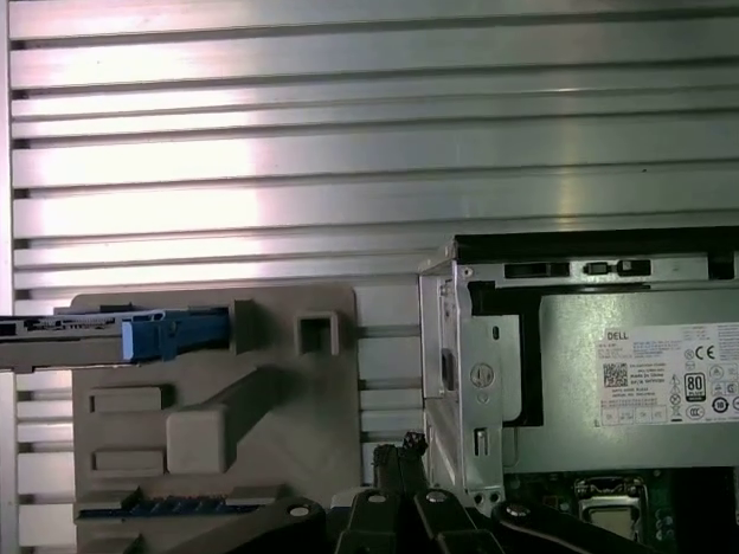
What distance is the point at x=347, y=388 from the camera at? 35.1 cm
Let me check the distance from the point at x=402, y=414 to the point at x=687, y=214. 26.8 cm
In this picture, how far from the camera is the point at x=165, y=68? 36.8 cm
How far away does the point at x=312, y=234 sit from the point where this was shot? 36.2 cm
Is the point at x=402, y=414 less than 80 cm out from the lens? Yes
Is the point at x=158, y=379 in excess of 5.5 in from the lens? Yes
